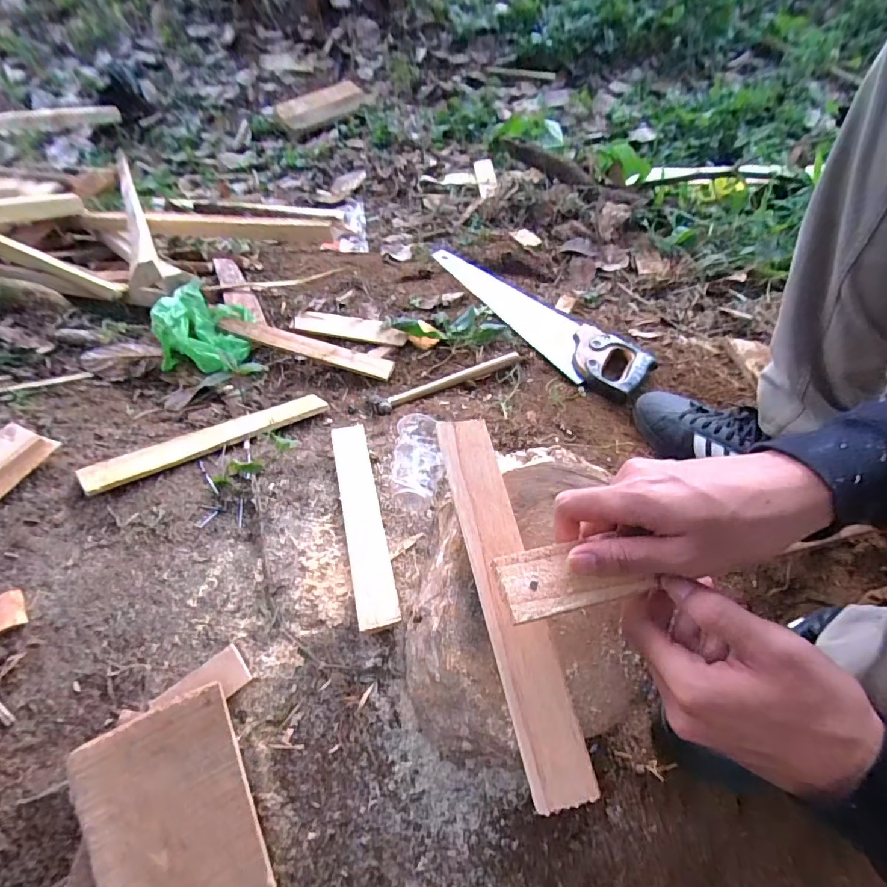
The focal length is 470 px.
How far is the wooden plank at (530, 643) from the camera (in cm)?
31.2
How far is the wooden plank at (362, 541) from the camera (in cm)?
49.3
